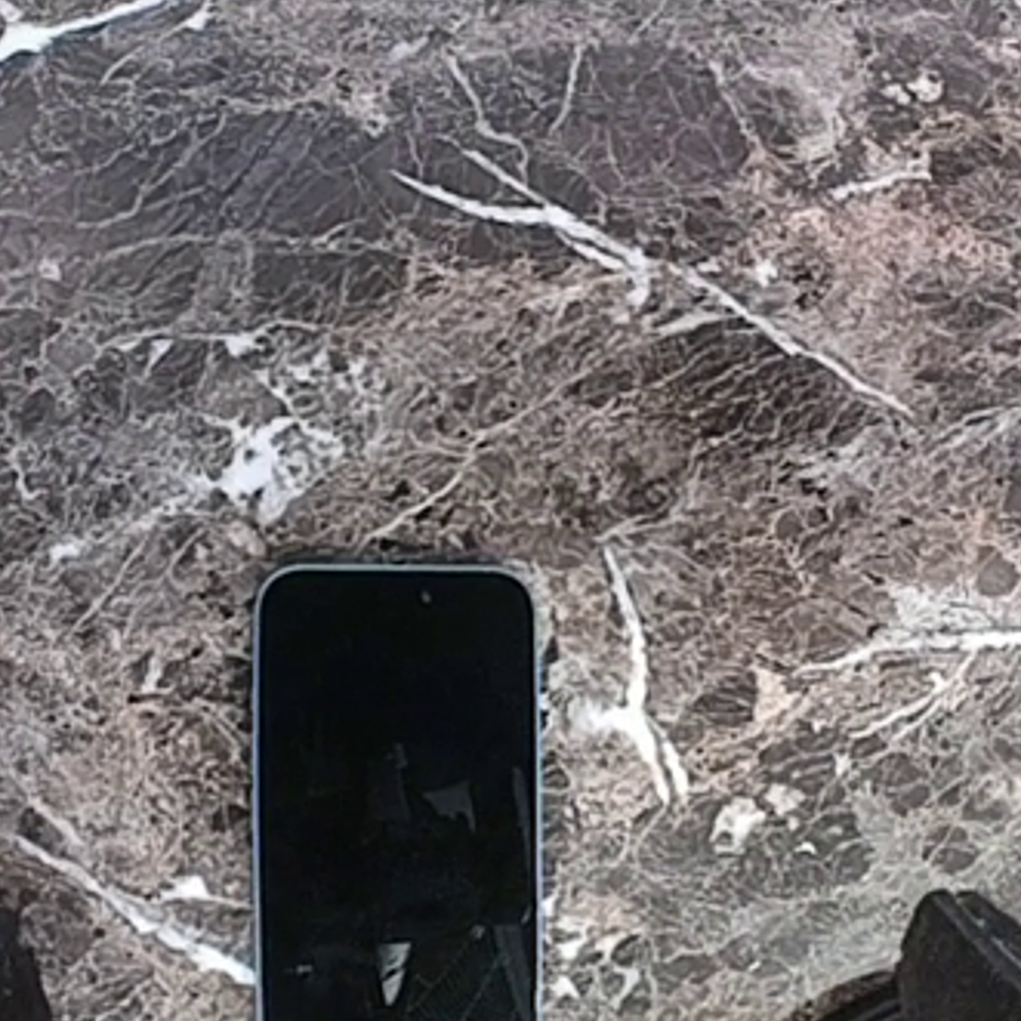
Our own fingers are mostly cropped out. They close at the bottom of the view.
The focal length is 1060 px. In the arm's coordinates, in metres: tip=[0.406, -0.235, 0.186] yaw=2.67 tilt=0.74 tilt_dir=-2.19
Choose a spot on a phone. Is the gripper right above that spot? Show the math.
Phone: at (396, 886)
Going straight down, the gripper lands at: (390, 842)
Gap right in the picture ≈ 0.001 m
Gap up in the picture ≈ -0.012 m
Picture right, in the arm's axes = (cos(yaw), sin(yaw)) = (cos(2.67), sin(2.67)) = (-0.891, 0.454)
Picture up, in the arm's axes = (-sin(yaw), cos(yaw)) = (-0.454, -0.891)
Move = gap right × picture right + gap up × picture up = 0.001 × (-0.891, 0.454) + (-0.012) × (-0.454, -0.891) = (0.005, 0.011) m
Goal = tip + move = (0.406, -0.235) + (0.005, 0.011) = (0.411, -0.224) m
Distance to move = √(0.005² + 0.011²) = 0.012 m
Lined up (within 0.02 m)? 0.012 < 0.02, so yes
